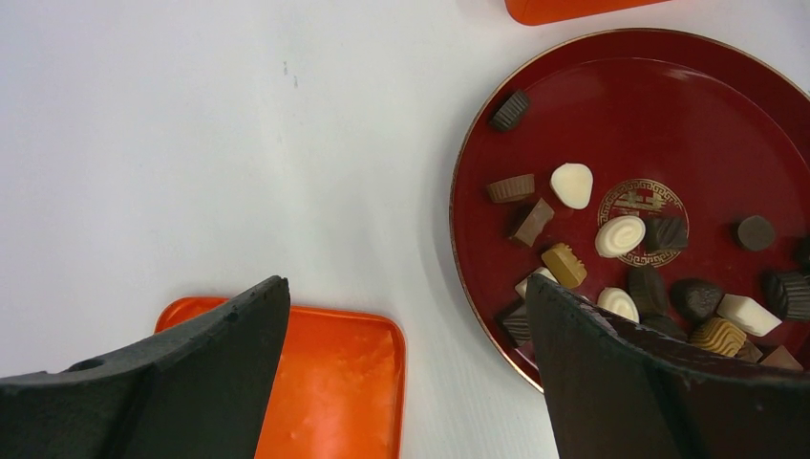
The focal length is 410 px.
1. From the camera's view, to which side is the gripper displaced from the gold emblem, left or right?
left
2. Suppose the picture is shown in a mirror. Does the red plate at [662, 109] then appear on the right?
no
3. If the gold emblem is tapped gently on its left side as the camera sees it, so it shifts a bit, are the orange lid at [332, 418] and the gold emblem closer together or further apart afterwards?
further apart
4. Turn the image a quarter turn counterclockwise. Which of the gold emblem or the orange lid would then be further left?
the gold emblem
